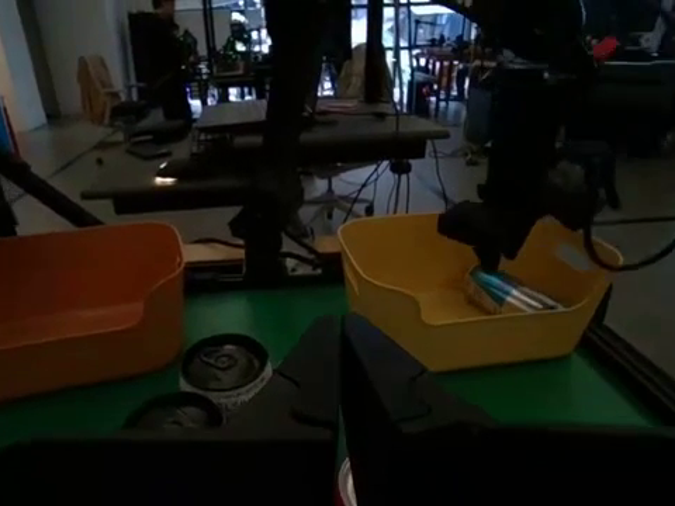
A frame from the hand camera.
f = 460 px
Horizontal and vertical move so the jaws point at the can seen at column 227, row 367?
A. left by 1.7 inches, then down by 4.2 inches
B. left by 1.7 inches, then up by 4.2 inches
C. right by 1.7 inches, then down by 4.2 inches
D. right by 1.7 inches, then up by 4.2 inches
A. left by 1.7 inches, then down by 4.2 inches
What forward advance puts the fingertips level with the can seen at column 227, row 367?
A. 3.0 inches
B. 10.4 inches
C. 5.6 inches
C. 5.6 inches
